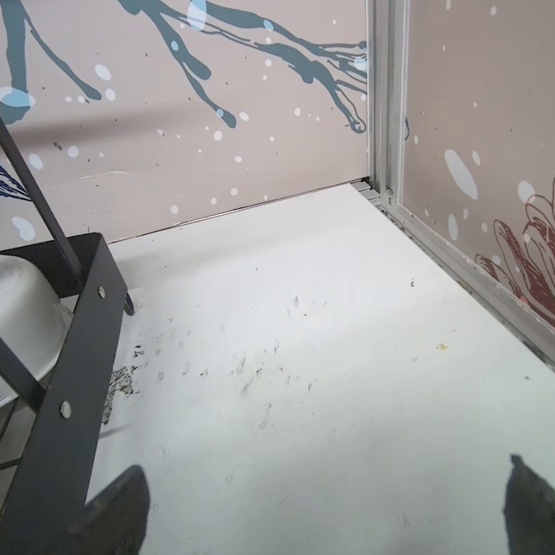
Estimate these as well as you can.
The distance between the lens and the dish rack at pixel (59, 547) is 6.6 centimeters.
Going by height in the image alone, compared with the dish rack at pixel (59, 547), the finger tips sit higher.
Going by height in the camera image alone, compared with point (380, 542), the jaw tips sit higher.
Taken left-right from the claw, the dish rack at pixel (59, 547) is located 4.9 centimeters to the left.
